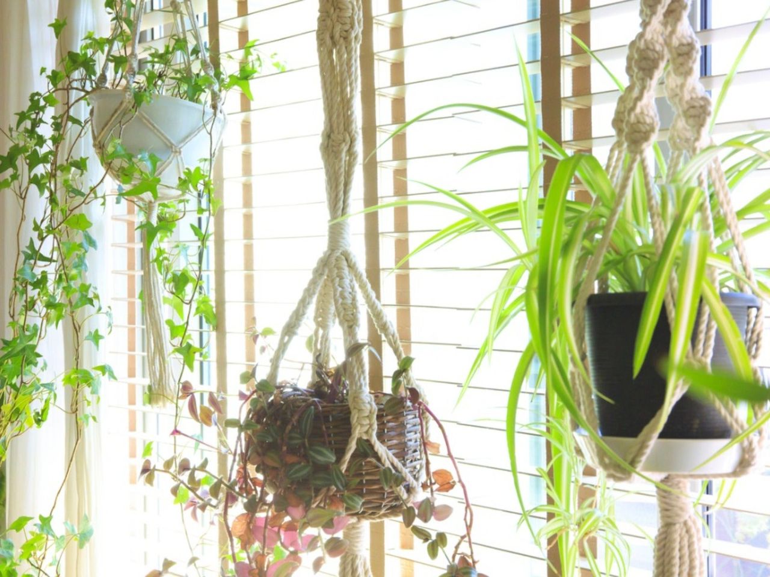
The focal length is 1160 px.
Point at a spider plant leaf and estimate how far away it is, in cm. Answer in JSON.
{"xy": [511, 427], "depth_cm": 108.0}
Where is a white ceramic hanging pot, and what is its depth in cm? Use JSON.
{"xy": [156, 132], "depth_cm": 165.6}
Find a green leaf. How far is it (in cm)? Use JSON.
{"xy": [553, 244], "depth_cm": 99.1}
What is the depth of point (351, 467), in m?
1.21
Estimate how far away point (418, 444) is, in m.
1.26
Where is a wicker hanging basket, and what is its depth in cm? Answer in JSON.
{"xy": [335, 440], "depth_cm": 121.9}
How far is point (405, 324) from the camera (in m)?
1.68
